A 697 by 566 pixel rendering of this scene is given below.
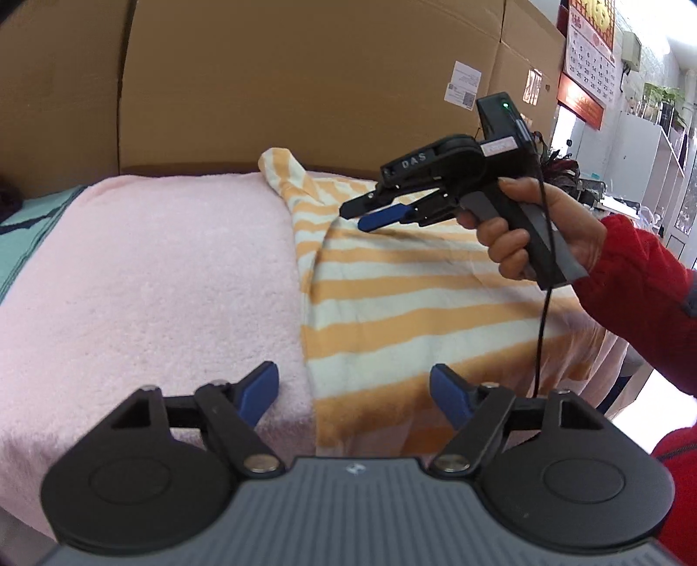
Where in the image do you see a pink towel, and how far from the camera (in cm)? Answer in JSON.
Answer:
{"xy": [153, 283], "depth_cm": 20.5}

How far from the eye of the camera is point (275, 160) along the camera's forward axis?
425mm

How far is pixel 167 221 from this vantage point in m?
0.293

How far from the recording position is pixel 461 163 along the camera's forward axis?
0.239 meters

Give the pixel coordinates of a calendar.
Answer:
[593, 44]

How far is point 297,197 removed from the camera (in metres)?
0.374

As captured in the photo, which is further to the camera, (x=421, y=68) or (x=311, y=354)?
(x=421, y=68)

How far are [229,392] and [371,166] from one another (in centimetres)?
54.6

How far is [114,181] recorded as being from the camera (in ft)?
1.135

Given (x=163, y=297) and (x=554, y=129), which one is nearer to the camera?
(x=163, y=297)

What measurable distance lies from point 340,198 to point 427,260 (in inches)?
6.21

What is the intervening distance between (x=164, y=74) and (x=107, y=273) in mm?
335

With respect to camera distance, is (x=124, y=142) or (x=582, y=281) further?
(x=124, y=142)

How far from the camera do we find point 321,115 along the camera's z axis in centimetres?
47.7

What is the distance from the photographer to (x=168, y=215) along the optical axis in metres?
0.306

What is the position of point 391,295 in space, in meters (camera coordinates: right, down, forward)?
(0.024, 0.004, 0.233)

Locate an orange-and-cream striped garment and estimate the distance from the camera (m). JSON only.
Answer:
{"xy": [414, 296], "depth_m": 0.236}

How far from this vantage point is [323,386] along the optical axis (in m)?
0.157

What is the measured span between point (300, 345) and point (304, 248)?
11.3cm

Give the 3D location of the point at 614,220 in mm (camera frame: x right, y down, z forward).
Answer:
(235, -64, 224)
